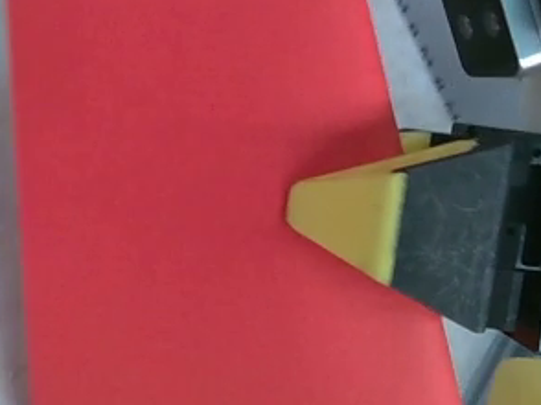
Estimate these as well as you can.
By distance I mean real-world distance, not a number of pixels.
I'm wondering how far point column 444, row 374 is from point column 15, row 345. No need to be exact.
Approx. 16cm
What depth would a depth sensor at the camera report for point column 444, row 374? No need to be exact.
Approx. 24cm
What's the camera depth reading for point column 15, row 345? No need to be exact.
Approx. 28cm
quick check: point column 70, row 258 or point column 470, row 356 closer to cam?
Point column 70, row 258
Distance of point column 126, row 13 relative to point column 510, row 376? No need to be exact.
Approx. 17cm
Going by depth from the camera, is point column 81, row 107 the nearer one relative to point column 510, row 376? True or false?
False
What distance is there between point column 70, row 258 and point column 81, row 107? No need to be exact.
Approx. 5cm
